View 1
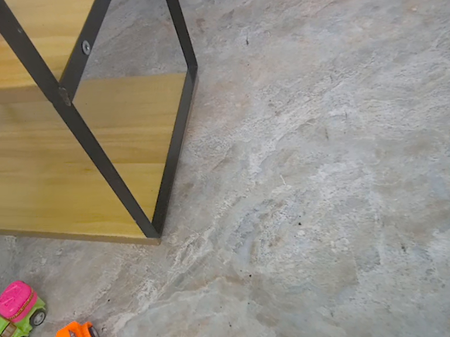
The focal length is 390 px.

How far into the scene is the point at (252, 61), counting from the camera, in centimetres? The camera is 45.8 centimetres from the point at (252, 61).
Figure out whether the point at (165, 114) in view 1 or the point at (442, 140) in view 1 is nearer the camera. The point at (442, 140) in view 1, by the look of it.
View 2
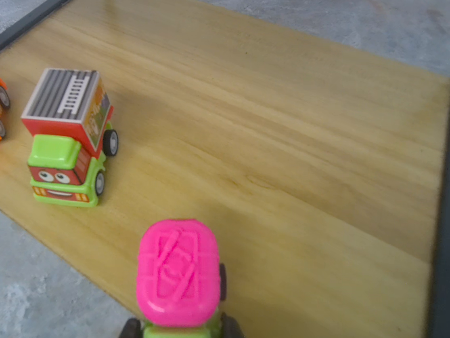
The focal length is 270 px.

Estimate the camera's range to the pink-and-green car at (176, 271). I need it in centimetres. Depth: 7.7 centimetres.
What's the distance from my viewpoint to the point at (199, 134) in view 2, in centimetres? Depth: 15.0 centimetres.
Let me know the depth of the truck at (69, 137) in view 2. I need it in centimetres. Depth: 10.5 centimetres.
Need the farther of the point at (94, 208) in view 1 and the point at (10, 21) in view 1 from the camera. It would be the point at (94, 208) in view 1.
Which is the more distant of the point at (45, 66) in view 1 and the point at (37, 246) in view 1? The point at (37, 246) in view 1 is the more distant one.
